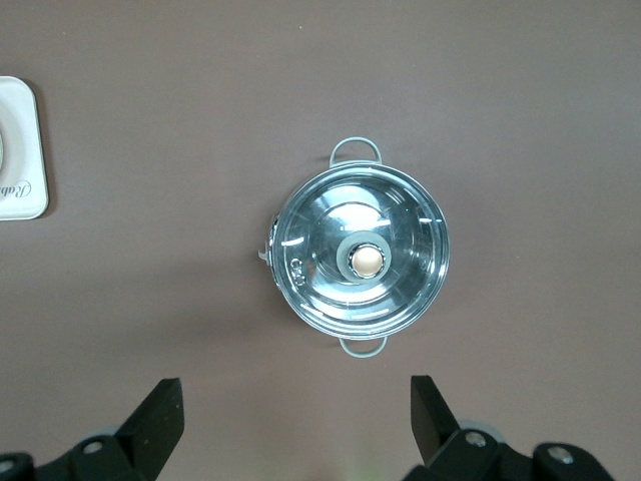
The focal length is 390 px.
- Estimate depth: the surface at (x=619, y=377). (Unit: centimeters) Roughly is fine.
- The camera is 71 cm from the surface at (x=619, y=377).
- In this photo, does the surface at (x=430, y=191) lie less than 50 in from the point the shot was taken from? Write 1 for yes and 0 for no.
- 1
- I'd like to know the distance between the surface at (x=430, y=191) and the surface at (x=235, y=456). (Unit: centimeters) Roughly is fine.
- My estimate is 58 cm.
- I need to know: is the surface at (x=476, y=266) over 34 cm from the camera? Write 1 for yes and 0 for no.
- 1
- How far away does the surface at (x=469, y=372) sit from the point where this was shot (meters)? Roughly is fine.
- Close to 0.69 m.
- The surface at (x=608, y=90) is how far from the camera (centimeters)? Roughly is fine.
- That's 63 cm.
